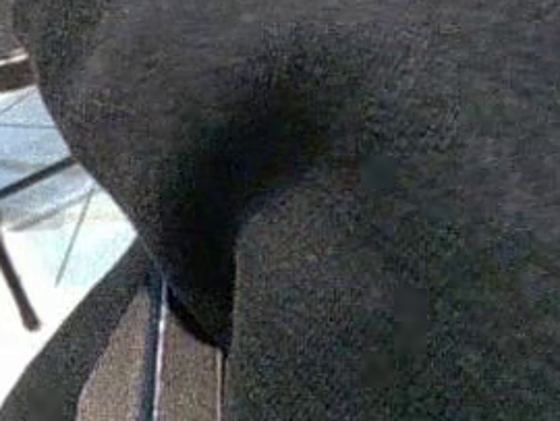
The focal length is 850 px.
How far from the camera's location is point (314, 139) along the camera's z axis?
0.067 metres

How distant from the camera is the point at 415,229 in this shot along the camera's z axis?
6.3 cm

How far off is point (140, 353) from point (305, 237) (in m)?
0.021

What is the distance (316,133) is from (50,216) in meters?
1.143

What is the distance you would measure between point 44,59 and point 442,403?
2.22 inches

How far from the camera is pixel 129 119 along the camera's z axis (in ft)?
0.248

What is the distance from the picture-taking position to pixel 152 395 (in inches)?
2.89

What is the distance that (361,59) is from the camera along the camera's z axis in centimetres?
6.4

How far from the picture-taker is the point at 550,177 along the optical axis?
6.2 cm

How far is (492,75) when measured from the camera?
2.49 inches

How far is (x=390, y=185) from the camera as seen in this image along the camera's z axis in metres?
0.063

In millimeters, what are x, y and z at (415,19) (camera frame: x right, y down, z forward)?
(10, -15, 64)

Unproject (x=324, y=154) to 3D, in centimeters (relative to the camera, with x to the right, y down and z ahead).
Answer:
(0.3, -0.4, 6.6)

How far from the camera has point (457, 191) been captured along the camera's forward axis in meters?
0.062

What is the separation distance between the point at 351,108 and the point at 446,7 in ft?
0.035

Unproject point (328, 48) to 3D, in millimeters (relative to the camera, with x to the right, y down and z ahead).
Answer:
(4, -13, 65)
